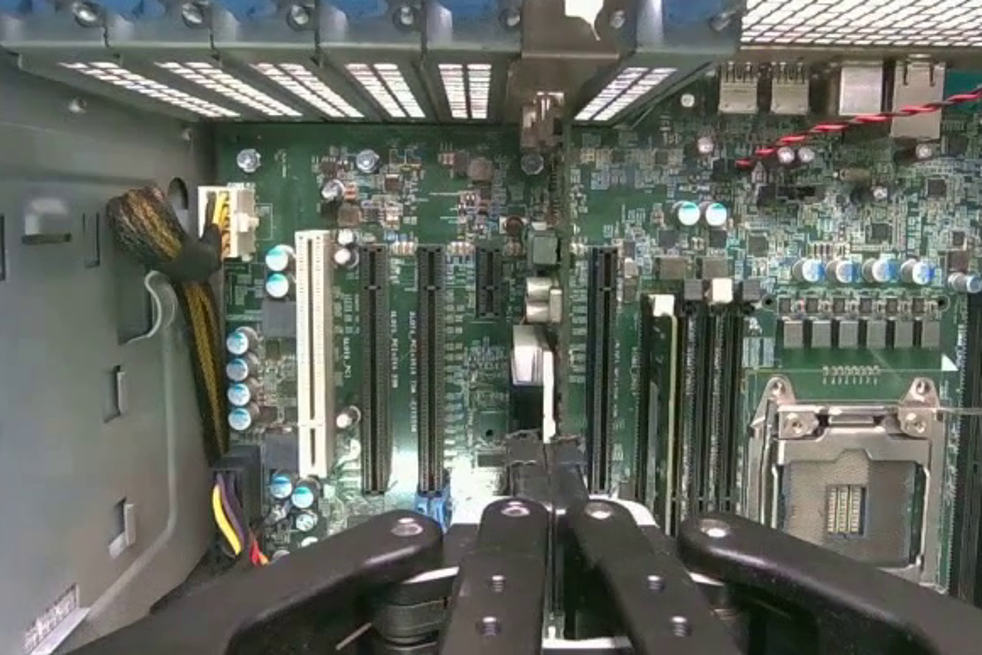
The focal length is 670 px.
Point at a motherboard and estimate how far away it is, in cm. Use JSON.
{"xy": [711, 312], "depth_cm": 23.3}
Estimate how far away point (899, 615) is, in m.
0.081
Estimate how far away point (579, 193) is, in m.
0.238
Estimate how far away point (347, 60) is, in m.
0.137
